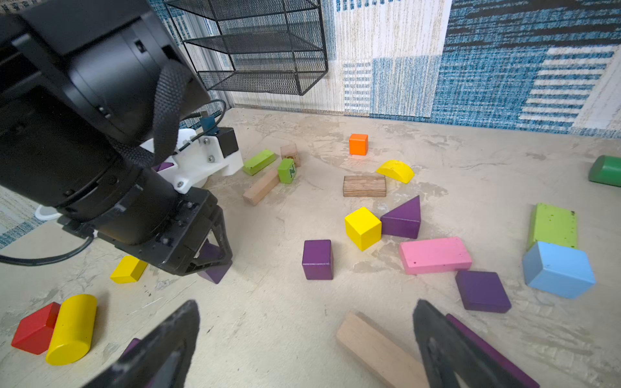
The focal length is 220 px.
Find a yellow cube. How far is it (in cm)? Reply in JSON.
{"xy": [362, 229], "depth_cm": 24.2}
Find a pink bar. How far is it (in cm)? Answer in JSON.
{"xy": [436, 255], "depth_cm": 22.2}
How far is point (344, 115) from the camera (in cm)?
56.7
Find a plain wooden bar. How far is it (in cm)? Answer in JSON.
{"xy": [372, 349], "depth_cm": 17.5}
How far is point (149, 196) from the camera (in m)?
0.168
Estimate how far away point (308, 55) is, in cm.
50.7
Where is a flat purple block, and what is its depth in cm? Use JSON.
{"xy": [481, 291], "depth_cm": 19.1}
